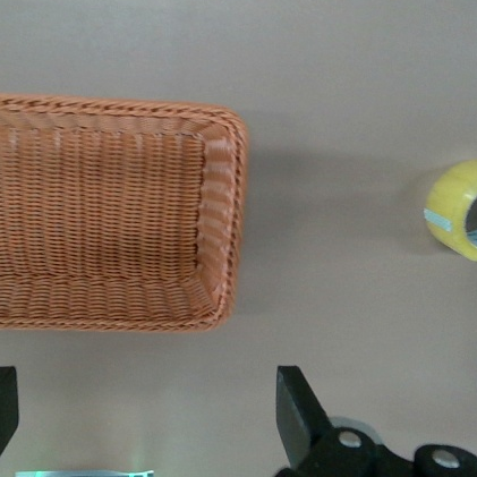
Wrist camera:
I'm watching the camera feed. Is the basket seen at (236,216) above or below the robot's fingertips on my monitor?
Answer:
above
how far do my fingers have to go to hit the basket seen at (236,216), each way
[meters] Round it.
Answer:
right 0.07, up 0.03 and forward 0.27
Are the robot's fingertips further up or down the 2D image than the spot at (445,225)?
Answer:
down
